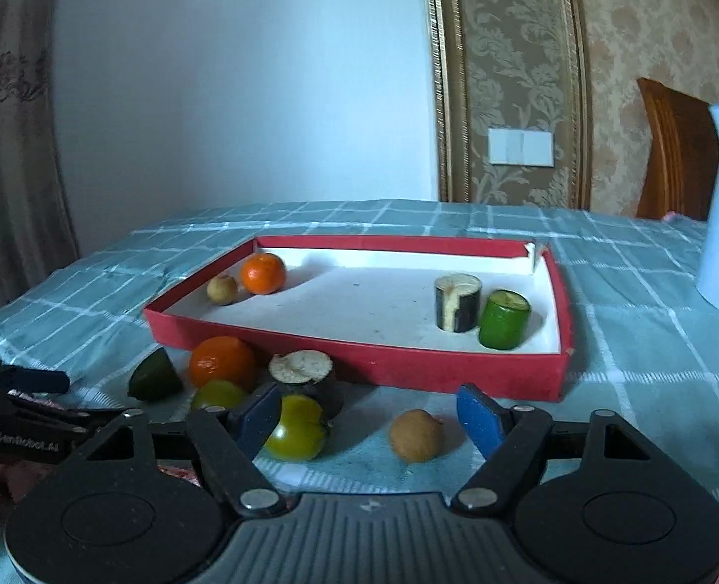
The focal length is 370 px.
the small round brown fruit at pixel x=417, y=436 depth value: 6.5 inches
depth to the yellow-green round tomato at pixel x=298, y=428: 6.5 inches
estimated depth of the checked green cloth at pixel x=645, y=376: 7.7 inches
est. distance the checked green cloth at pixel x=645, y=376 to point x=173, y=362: 13.8 inches
